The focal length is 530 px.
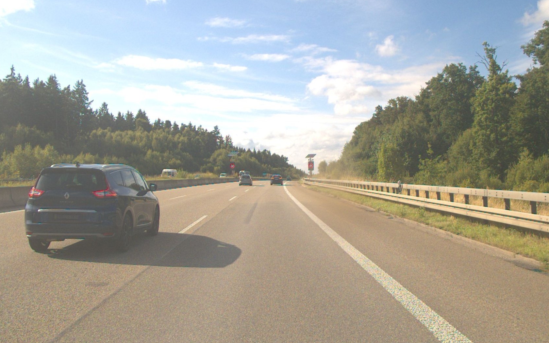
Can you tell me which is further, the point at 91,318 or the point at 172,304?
the point at 172,304

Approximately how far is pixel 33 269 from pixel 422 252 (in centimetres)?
726

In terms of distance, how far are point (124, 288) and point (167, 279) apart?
32.3 inches

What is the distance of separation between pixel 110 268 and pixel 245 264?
2.21 metres

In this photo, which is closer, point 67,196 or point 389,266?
point 67,196

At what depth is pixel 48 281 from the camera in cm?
754

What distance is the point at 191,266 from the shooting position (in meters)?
8.82

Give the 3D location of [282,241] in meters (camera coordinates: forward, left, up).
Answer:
(12.31, -0.18, -1.56)

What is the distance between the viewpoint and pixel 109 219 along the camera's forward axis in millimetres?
9140

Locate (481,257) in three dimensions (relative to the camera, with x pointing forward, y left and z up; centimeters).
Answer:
(1019, -400, -159)

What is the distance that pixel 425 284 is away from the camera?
7603mm

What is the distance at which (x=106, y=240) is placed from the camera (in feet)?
28.8

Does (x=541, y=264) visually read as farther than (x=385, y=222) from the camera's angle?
No

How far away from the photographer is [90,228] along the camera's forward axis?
26.6ft

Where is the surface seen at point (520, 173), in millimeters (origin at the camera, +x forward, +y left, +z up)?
(67302, -31311, -282)

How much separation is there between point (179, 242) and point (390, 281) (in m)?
5.61

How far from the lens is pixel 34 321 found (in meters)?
5.48

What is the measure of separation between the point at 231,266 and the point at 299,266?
3.76 feet

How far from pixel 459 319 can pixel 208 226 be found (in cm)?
1085

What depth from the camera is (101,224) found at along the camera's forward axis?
845cm

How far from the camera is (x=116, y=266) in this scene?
8758 millimetres

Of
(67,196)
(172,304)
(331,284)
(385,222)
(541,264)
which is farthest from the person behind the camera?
(385,222)

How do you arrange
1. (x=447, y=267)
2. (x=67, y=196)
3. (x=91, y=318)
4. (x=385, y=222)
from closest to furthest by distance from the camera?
(x=91, y=318) → (x=67, y=196) → (x=447, y=267) → (x=385, y=222)
